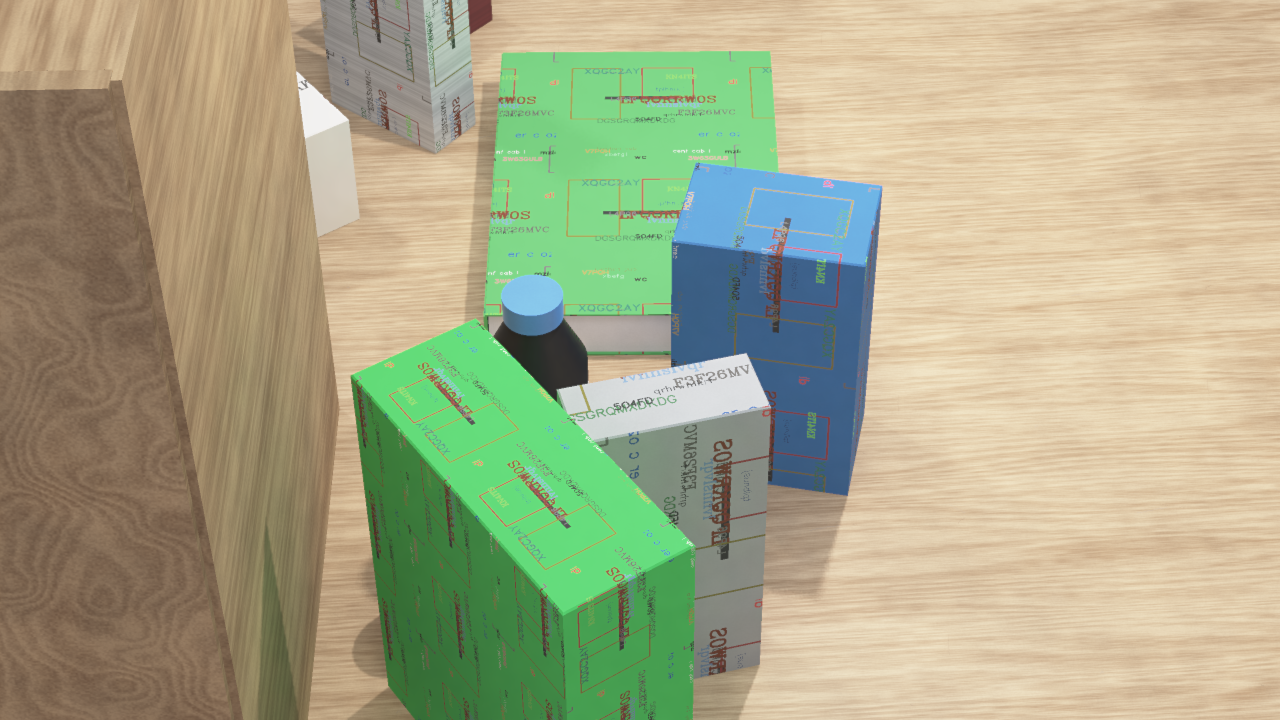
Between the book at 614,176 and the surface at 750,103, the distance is 0.11 m.
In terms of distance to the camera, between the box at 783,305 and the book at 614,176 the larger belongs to the book.
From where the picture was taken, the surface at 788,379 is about 1.21 m away.
